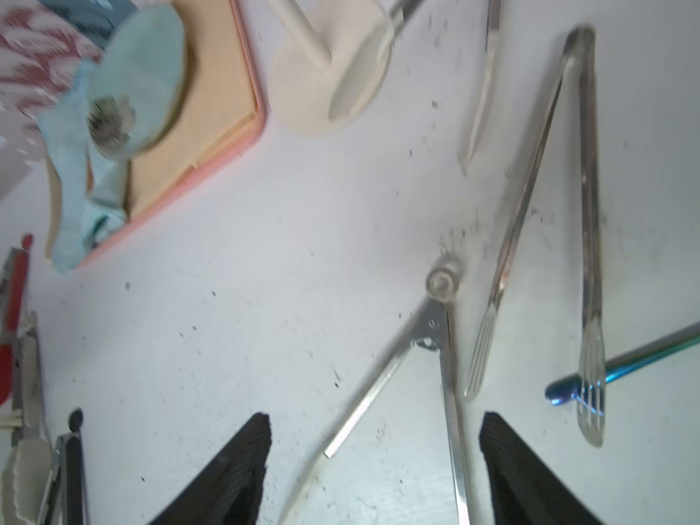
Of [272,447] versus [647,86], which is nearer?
[647,86]

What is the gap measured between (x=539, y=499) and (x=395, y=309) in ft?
0.591

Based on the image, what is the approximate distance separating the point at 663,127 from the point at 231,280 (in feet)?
1.216

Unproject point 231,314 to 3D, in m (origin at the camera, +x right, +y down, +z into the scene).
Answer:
(-0.122, 0.050, 0.317)

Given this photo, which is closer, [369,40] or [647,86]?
[647,86]

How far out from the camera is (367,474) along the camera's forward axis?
0.235 meters

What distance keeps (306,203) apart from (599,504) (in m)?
0.297

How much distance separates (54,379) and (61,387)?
0.022 metres

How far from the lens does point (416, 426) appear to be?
22.2cm

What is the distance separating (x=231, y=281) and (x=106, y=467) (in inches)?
10.59

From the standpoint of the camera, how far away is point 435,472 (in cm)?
21.2

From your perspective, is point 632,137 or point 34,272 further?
point 34,272

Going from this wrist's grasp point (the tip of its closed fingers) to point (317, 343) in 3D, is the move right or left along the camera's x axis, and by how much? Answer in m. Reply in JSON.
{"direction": "left", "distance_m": 0.036}

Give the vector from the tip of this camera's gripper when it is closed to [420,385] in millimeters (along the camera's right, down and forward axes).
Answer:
(47, 38, 128)

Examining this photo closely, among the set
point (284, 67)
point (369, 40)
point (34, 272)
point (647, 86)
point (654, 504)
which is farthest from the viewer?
point (34, 272)

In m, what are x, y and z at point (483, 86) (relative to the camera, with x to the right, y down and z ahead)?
(0.106, -0.129, 0.223)

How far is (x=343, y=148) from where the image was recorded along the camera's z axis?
0.278m

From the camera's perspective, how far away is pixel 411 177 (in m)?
0.245

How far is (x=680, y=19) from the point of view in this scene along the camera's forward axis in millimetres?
174

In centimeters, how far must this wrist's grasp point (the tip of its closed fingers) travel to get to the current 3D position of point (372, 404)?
15.6

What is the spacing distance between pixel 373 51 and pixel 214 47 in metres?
0.218

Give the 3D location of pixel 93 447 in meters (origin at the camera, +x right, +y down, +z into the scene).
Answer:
(-0.314, 0.212, 0.391)

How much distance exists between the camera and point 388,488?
0.742ft

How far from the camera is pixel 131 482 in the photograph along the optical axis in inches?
13.90

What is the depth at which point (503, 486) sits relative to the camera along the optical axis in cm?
7.7

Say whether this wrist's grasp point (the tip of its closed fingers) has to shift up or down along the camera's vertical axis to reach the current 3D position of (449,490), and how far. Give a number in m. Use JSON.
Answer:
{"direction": "down", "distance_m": 0.102}

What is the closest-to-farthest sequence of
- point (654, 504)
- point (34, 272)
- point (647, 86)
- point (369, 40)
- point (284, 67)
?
point (654, 504) < point (647, 86) < point (369, 40) < point (284, 67) < point (34, 272)
